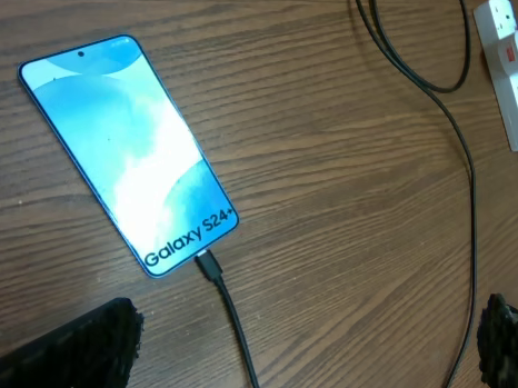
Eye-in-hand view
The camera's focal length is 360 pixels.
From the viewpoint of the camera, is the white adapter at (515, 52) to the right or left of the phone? Right.
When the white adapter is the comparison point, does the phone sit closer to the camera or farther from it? Closer.
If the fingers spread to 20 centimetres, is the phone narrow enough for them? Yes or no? Yes.
